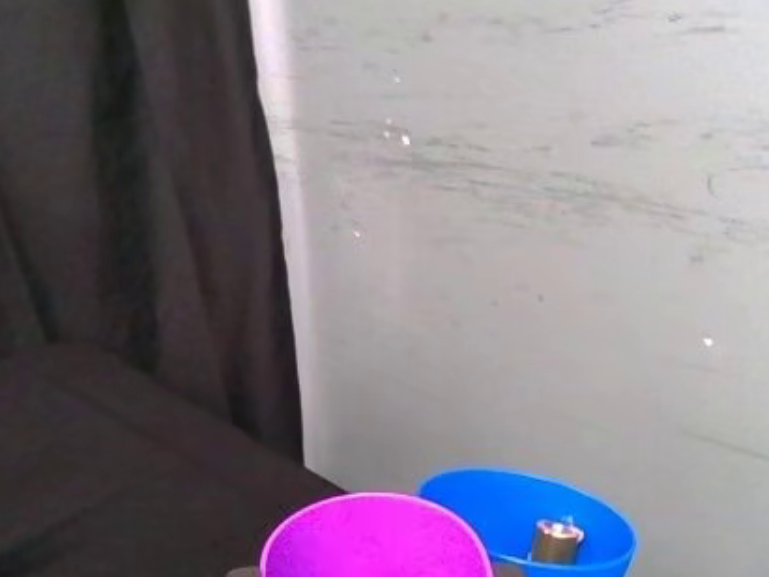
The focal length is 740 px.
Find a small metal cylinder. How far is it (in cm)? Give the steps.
Location: (551, 540)
Edges: (532, 541), (582, 541)
Apparent size = 582 - 532 = 50 px
True size: about 1.9 cm
Distance from the camera = focal length * true size / apparent size = 740 * 1.9 / 50 = 28.1 cm
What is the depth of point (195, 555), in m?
0.490
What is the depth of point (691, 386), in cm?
61.7
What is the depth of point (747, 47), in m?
0.495
